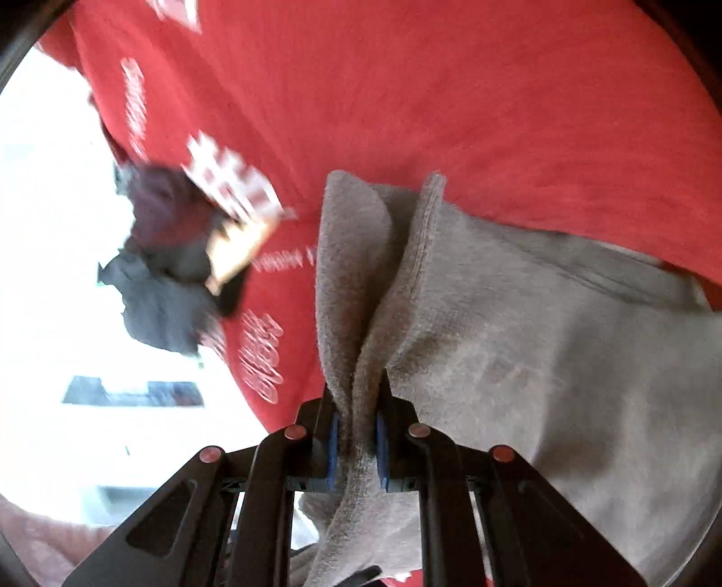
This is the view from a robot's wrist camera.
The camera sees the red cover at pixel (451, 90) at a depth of 100 millimetres.
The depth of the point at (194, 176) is 545 millimetres.
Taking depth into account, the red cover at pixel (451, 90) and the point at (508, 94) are 30 millimetres apart.
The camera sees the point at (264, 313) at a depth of 594 millimetres.
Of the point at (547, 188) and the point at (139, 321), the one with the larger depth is the point at (139, 321).
